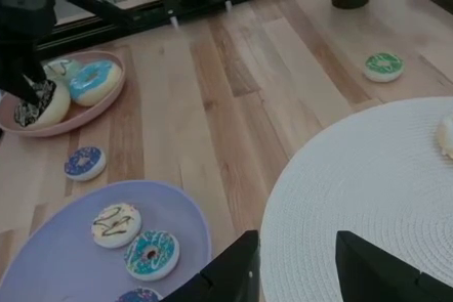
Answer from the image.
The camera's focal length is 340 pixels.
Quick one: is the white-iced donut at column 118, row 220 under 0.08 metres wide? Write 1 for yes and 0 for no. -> 1
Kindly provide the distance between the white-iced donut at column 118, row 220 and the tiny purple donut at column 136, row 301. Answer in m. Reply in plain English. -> It comes to 0.090 metres.
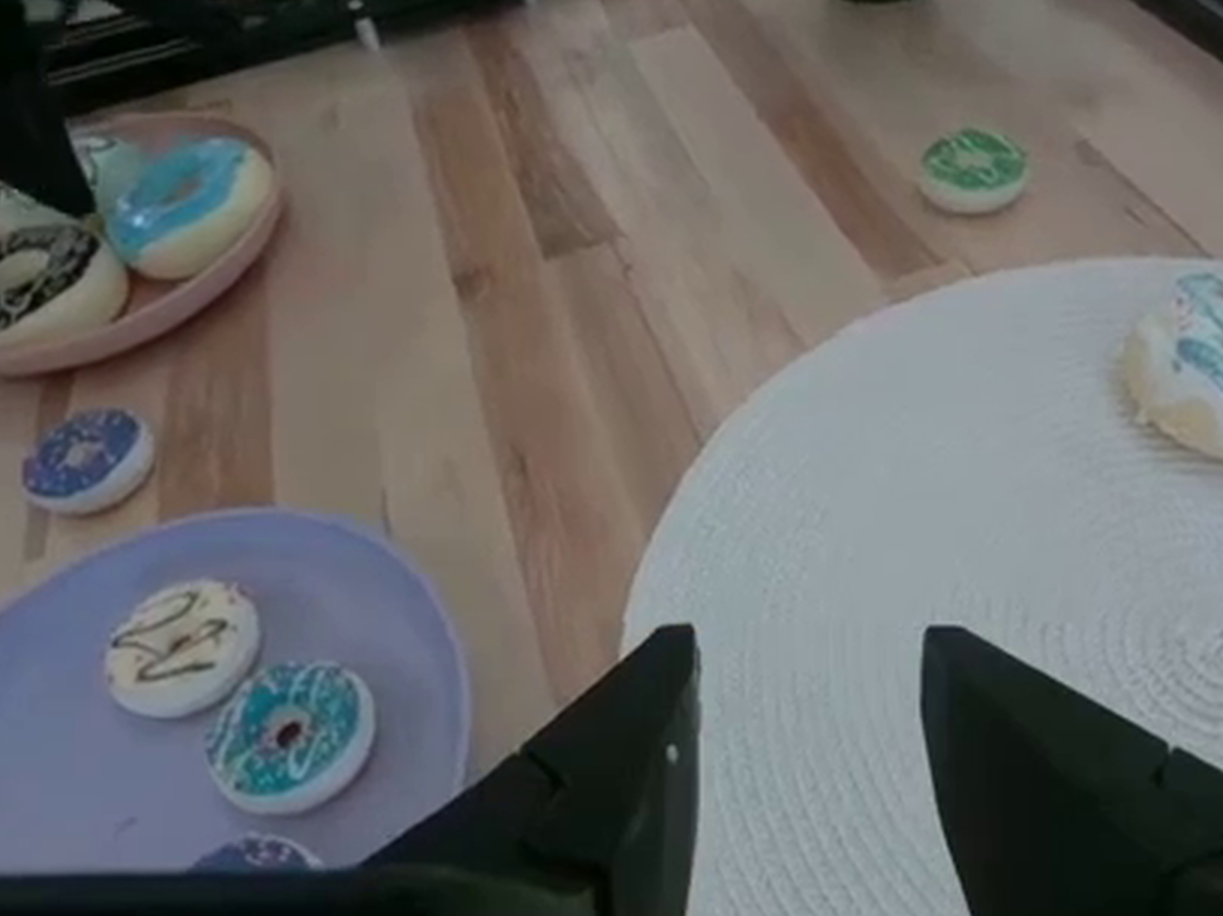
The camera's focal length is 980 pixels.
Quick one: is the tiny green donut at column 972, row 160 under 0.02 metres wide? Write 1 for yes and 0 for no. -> 0
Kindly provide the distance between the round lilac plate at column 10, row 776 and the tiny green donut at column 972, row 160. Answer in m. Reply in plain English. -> It comes to 0.438 metres.
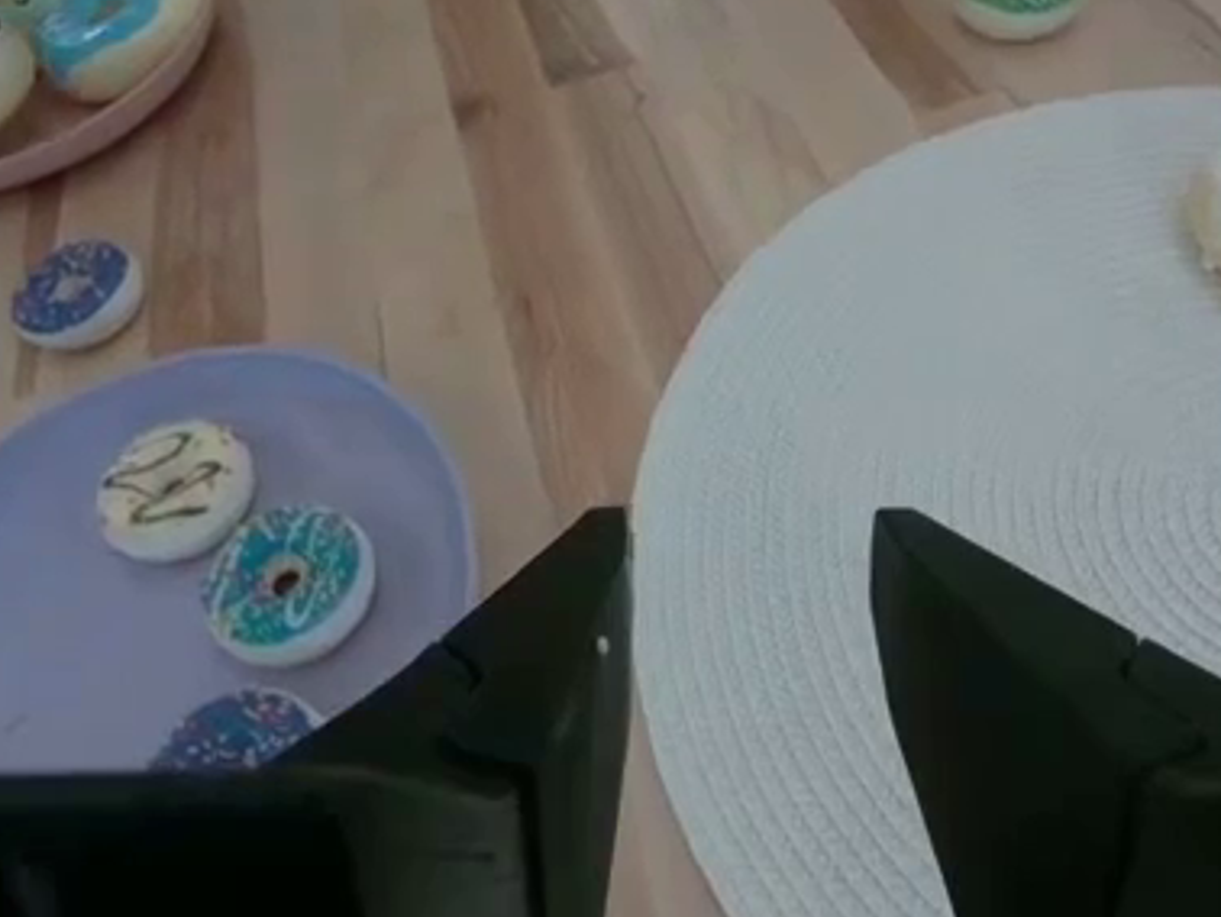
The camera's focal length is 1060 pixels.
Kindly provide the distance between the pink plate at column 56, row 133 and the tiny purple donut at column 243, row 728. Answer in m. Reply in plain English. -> It comes to 0.334 metres.
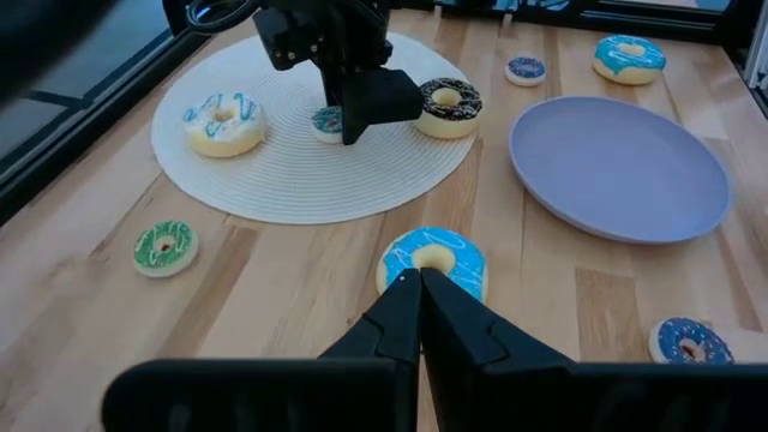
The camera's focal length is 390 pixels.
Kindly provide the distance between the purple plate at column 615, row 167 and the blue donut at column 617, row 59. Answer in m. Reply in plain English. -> It comes to 0.185 metres.
